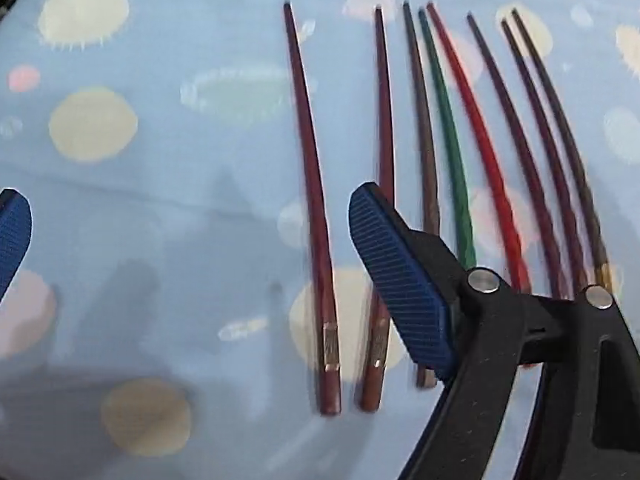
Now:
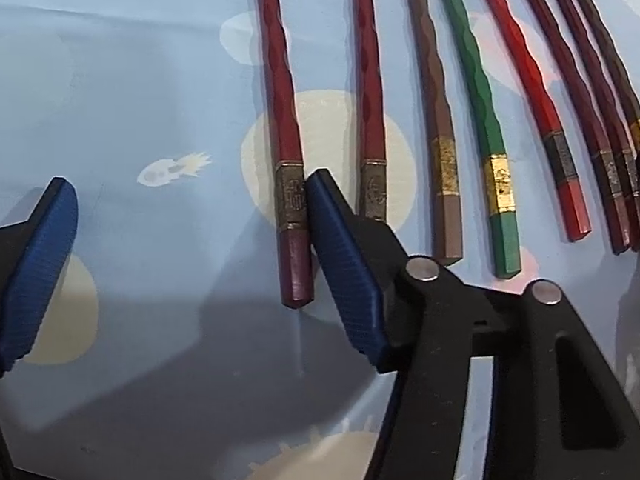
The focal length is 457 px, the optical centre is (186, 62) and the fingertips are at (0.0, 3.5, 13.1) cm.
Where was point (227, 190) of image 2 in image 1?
[280, 344]
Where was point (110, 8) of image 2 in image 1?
[189, 195]
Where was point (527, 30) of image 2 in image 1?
[517, 199]
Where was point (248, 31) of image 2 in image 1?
[298, 220]
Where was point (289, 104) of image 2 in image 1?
[328, 278]
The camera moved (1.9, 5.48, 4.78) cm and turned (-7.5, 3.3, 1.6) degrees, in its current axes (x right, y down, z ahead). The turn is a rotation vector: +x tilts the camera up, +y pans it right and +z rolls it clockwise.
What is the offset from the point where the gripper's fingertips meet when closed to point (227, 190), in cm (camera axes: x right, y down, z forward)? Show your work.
Match in image 1: (280, 344)
Lens distortion: too large to triangulate
Depth by eye ≈ 12.3 cm
Right of the camera = (x − centre x) × depth / focal length = (227 − 186) × 12.3 / 457 = 1.1 cm
Down from the camera = (y − centre y) × depth / focal length = (190 − 62) × 12.3 / 457 = 3.4 cm
Offset = (right, down, depth) − fingertips = (1.1, 3.4, 12.3) − (0.0, 3.5, 13.1) = (1.1, -0.1, -0.8) cm
Between the fingers? yes
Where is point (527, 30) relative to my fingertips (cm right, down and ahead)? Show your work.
Match in image 1: (517, 199)
Lens distortion: too large to triangulate
Depth by eye ≈ 15.2 cm
Right of the camera ≈ 14.3 cm
Down from the camera ≈ -1.4 cm
Offset = (right, down, depth) − fingertips = (14.3, -1.4, 15.2) − (0.0, 3.5, 13.1) = (14.3, -4.9, 2.1) cm
Between the fingers? no
